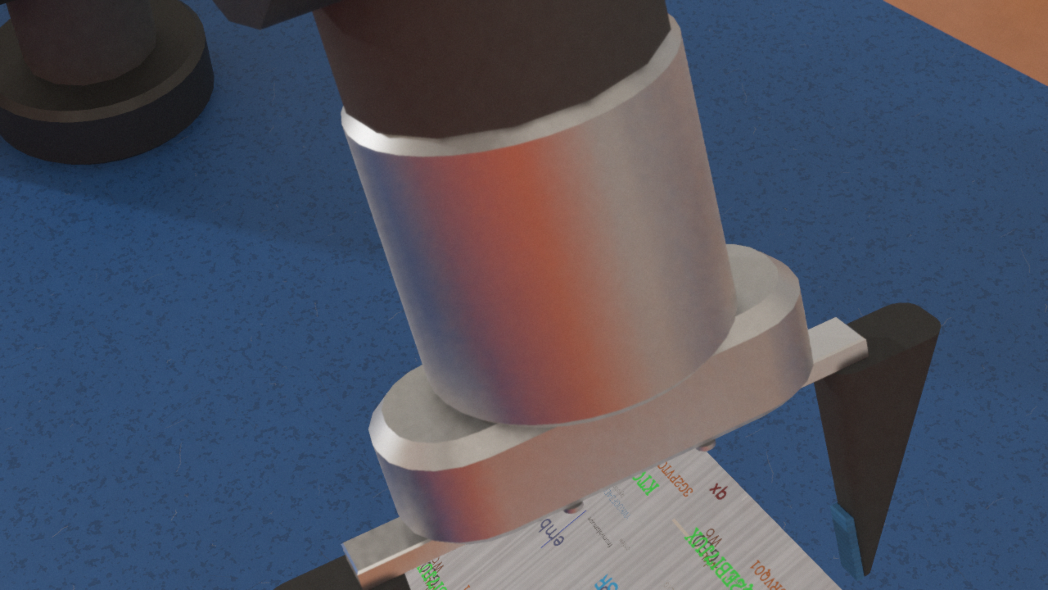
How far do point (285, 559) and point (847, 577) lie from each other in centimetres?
22.3

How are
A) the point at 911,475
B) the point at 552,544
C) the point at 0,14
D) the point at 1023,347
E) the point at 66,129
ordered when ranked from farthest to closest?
the point at 0,14 → the point at 66,129 → the point at 1023,347 → the point at 911,475 → the point at 552,544

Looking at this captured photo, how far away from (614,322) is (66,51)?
0.553 meters

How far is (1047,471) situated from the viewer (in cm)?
66.6

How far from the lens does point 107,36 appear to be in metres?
0.803

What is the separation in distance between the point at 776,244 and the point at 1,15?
18.36 inches

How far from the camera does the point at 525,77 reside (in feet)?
0.975

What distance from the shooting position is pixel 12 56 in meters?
0.837

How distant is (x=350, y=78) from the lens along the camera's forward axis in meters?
0.313

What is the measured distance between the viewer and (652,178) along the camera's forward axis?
1.036 feet

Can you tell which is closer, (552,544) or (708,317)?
(708,317)

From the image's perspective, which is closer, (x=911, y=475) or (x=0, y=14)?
(x=911, y=475)

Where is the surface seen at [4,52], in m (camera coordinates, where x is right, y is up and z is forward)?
(-0.269, 0.125, 0.839)

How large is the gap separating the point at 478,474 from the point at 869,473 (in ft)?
0.377

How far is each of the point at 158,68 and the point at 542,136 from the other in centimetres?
56.3

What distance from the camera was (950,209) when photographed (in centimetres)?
77.9

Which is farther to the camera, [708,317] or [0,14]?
[0,14]

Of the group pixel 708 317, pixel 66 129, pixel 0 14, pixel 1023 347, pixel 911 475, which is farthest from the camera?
pixel 0 14

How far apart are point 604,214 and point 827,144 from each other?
1.726 ft

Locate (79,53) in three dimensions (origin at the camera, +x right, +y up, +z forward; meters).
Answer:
(-0.220, 0.120, 0.804)

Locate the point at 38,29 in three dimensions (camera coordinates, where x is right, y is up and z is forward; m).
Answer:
(-0.238, 0.130, 0.795)

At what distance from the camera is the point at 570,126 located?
0.990 ft

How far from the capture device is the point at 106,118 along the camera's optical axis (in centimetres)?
80.5
